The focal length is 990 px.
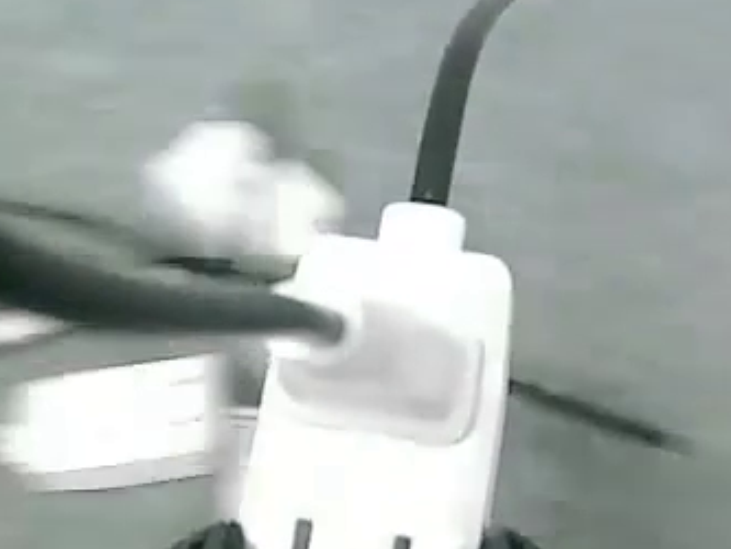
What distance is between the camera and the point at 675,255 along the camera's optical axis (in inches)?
13.68

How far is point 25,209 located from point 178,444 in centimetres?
9.2

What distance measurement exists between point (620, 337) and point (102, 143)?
0.18 meters

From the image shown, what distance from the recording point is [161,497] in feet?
0.91

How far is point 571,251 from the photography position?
1.119ft

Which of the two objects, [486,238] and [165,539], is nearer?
[165,539]

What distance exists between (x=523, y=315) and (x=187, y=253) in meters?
0.11

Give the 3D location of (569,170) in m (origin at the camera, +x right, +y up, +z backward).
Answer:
(0.073, 0.037, -0.358)

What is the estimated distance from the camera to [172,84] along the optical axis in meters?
0.35

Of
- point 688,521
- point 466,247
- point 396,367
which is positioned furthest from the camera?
point 466,247

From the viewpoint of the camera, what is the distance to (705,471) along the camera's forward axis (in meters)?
0.31

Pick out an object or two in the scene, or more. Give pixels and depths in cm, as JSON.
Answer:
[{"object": "seated plug", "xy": [387, 341], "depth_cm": 12.0}, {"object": "held block", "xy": [376, 438], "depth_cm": 12.4}]

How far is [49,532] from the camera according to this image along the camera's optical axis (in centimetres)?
26.7

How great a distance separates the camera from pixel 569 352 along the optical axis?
32.2 cm

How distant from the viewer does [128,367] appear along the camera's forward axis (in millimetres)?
289

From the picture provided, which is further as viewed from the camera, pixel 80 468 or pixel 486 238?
pixel 486 238

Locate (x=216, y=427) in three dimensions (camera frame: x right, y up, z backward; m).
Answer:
(-0.043, -0.044, -0.286)
